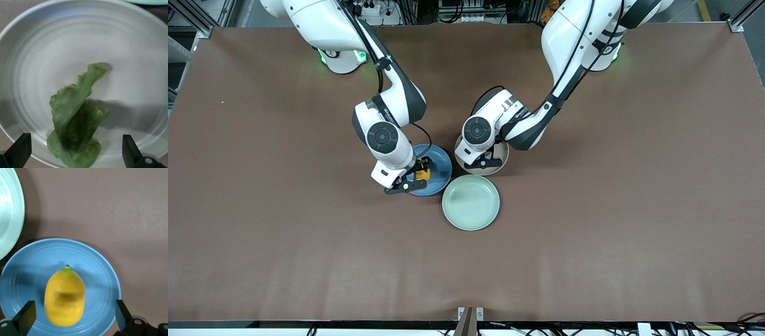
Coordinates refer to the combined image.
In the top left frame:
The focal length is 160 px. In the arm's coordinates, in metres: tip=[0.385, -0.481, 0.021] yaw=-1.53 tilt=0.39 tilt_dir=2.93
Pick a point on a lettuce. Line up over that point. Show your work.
Lettuce: pixel (75, 135)
Where the gripper would land: (77, 142)
Error right in the picture ≈ 0.001 m
Error up in the picture ≈ 0.020 m
Picture right, in the arm's axes = (cos(yaw), sin(yaw)) = (cos(-1.53), sin(-1.53)) = (0.041, -0.999)
Picture up, in the arm's axes = (-sin(yaw), cos(yaw)) = (0.999, 0.041)
Move = error right × picture right + error up × picture up = 0.001 × (0.041, -0.999) + 0.020 × (0.999, 0.041) = (0.020, 0.000) m
New position = tip + move = (0.385, -0.481) + (0.020, 0.000) = (0.405, -0.481) m
Distance to move = √(0.020² + 0.000²) = 0.02000 m
Lined up to begin with (within 0.02 m)? 0.02000 ≥ 0.02, so no
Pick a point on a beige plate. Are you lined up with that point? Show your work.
Beige plate: pixel (149, 65)
Where the gripper would land: (77, 142)
Error right in the picture ≈ 0.066 m
Error up in the picture ≈ 0.080 m
Picture right, in the arm's axes = (cos(yaw), sin(yaw)) = (cos(-1.53), sin(-1.53)) = (0.041, -0.999)
Picture up, in the arm's axes = (-sin(yaw), cos(yaw)) = (0.999, 0.041)
Move = error right × picture right + error up × picture up = 0.066 × (0.041, -0.999) + 0.080 × (0.999, 0.041) = (0.083, -0.063) m
New position = tip + move = (0.385, -0.481) + (0.083, -0.063) = (0.468, -0.544) m
Distance to move = √(0.083² + (-0.063)²) = 0.104 m
Lined up (within 0.02 m)? 0.104 ≥ 0.02, so no
